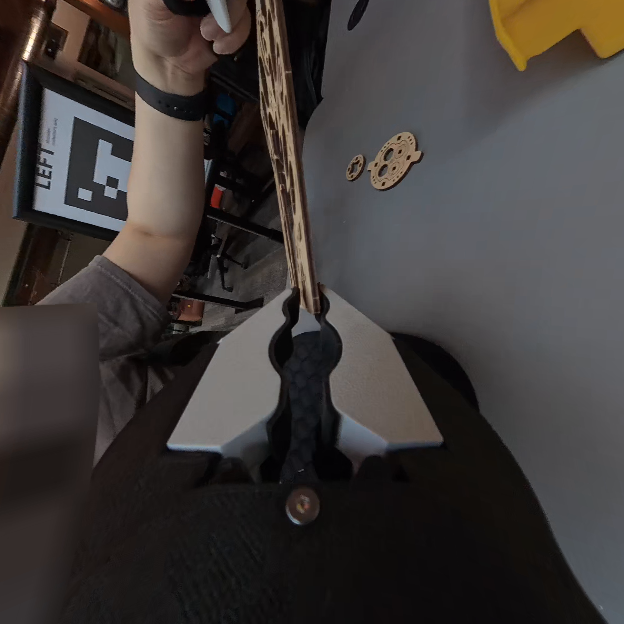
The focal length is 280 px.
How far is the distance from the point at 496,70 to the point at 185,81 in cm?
26.5

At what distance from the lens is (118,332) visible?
360 millimetres

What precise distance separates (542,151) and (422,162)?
7.0 cm

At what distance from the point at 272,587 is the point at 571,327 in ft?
0.43

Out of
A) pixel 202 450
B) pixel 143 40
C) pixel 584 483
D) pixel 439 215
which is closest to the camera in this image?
pixel 202 450

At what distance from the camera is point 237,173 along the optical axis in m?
2.60

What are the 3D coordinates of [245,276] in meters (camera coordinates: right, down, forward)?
(-0.618, -0.330, 2.568)

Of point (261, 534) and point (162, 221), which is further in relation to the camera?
point (162, 221)

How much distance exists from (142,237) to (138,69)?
19.2 centimetres

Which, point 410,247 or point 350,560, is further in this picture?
point 410,247

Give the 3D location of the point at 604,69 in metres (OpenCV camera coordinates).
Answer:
(0.120, -0.100, 0.117)

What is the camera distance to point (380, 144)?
0.23 metres

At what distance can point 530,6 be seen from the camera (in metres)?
0.10

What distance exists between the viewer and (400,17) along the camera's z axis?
0.24 metres

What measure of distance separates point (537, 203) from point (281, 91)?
12.6 cm

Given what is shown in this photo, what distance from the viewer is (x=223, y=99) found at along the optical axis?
10.867 ft

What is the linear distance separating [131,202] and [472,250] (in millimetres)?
403

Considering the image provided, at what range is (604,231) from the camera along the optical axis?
10.7cm

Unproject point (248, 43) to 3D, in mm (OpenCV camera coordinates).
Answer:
(-116, -489, 504)

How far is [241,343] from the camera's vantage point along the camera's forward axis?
0.310 ft

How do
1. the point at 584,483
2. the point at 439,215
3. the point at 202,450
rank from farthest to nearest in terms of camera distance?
the point at 439,215
the point at 584,483
the point at 202,450

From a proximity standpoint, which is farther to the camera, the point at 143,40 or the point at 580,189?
the point at 143,40

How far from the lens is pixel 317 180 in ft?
0.99
